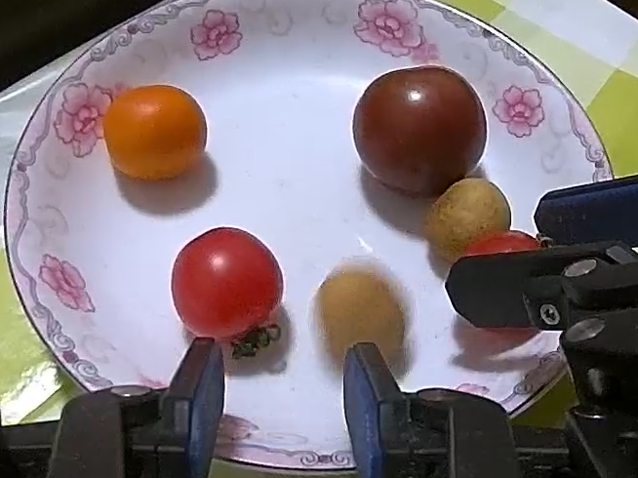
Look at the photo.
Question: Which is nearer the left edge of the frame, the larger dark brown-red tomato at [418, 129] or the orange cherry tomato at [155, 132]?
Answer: The orange cherry tomato

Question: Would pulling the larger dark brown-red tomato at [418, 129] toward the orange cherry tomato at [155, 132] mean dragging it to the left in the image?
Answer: Yes

